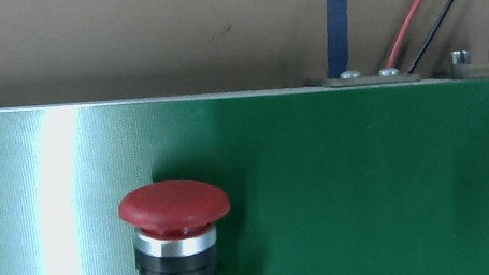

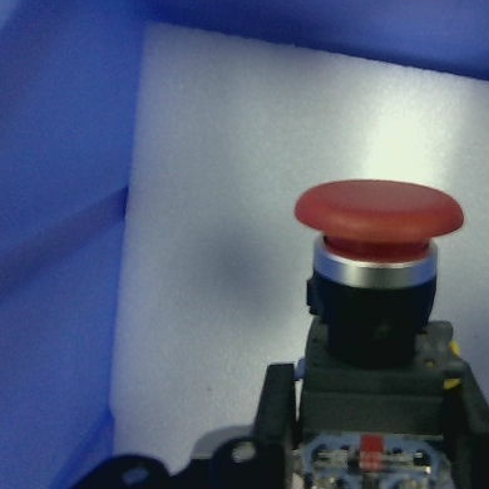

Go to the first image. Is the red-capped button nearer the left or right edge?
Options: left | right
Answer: left
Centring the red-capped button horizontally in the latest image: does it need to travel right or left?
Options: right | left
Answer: left
